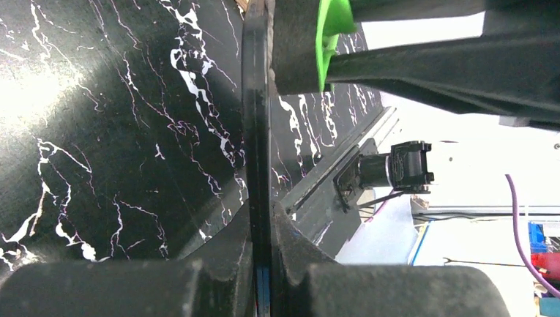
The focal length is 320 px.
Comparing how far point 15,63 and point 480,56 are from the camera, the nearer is point 480,56.
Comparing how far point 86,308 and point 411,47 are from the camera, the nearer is point 86,308.
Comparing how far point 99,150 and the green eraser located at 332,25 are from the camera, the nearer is the green eraser located at 332,25.
